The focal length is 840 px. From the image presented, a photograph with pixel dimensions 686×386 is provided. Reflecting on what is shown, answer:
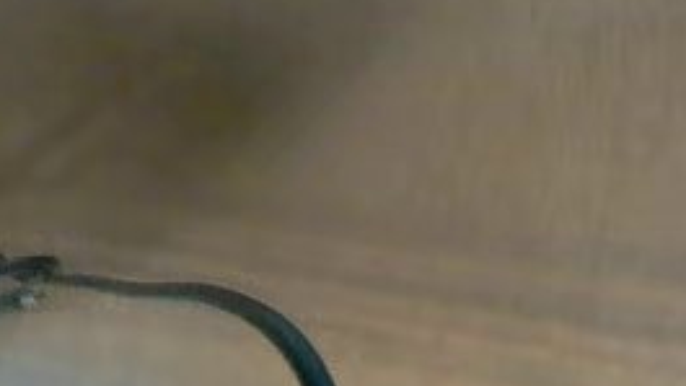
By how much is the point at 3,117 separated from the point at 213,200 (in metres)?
0.137

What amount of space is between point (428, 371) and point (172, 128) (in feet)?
0.548

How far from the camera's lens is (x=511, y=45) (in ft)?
1.138

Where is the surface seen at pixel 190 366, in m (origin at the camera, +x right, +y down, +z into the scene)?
(-0.066, 0.075, 0.366)

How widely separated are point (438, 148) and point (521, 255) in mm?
56

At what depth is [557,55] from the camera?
33.9 centimetres

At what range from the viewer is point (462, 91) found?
0.350m

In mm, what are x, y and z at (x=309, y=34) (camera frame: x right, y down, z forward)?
(-15, -72, 383)

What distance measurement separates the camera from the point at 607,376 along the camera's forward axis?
0.304 metres

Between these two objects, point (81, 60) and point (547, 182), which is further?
point (81, 60)

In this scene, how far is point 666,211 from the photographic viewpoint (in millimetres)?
310

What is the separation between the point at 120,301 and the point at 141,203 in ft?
0.152

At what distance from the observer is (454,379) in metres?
0.324

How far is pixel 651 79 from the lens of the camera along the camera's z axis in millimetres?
323

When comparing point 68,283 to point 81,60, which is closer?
point 68,283

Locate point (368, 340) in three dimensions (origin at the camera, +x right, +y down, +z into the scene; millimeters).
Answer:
(11, 60, 340)

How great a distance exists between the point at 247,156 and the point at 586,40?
154 mm

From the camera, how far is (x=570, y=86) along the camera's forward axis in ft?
1.096

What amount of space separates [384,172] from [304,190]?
3.7 cm

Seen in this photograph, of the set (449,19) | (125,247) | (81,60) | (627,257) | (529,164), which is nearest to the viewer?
(627,257)

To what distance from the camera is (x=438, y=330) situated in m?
0.330

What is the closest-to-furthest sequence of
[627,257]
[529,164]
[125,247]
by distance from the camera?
[627,257]
[529,164]
[125,247]
